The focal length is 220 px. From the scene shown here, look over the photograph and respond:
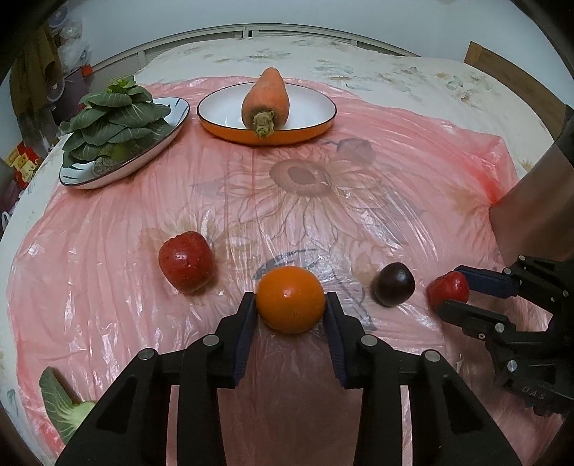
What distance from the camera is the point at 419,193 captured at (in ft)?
0.606

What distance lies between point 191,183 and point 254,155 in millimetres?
64

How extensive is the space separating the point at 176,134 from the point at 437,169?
0.304m

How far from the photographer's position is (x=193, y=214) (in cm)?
14.5

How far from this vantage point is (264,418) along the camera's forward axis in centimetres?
8.5

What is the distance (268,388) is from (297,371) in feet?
0.059

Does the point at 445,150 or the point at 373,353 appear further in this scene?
the point at 445,150

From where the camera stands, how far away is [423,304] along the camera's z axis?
0.128m

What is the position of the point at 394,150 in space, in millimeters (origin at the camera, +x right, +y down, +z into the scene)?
(125, -108, 221)

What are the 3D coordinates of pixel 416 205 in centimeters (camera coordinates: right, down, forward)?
(11.7, -3.3, 17.5)

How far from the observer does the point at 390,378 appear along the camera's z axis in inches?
2.18

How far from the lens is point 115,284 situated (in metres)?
0.106

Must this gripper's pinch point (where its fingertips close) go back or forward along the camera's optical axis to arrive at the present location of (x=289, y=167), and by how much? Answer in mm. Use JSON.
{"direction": "forward", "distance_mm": 53}

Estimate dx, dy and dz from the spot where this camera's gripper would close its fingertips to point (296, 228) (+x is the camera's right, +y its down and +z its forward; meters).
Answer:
(0.006, -0.044, 0.019)

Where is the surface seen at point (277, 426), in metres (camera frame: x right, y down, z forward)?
(-0.005, 0.095, 0.084)

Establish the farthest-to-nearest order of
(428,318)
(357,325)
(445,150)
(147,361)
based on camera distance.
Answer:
(445,150), (428,318), (357,325), (147,361)

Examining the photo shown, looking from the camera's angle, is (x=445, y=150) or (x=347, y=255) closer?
(x=347, y=255)

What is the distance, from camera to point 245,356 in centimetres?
8.1

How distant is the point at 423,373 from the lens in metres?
0.057

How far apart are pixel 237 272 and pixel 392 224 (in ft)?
0.398

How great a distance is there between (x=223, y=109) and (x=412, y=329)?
0.948 ft

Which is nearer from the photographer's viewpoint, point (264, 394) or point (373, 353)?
point (373, 353)

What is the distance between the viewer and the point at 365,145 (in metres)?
0.219

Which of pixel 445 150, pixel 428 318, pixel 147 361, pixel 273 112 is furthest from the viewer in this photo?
pixel 445 150

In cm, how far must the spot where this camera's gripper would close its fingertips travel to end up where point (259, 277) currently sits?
2.2

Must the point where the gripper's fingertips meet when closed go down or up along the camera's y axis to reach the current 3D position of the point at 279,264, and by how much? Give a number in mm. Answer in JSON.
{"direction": "up", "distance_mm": 21}

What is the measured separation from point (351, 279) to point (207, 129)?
0.684 ft
